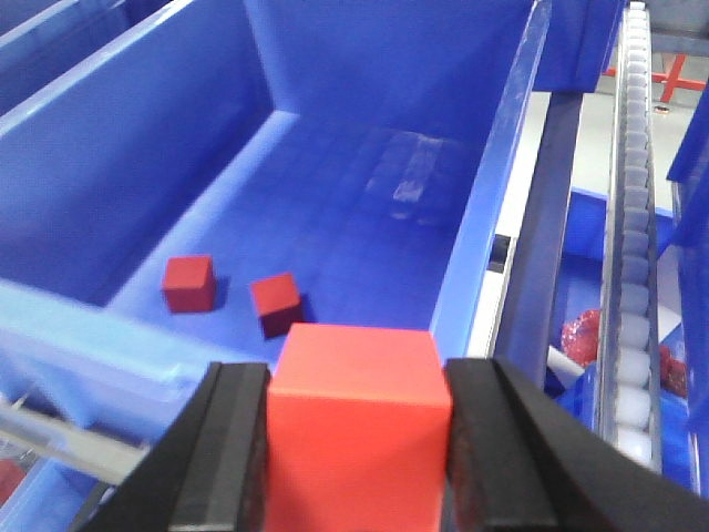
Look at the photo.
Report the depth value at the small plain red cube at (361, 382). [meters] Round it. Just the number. 0.10
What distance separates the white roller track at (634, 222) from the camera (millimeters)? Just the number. 567
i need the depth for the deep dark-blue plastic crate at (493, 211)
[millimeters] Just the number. 305
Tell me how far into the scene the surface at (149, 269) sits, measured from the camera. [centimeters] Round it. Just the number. 51
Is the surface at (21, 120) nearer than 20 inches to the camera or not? Yes
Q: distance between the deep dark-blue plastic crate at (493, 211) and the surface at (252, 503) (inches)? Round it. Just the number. 10
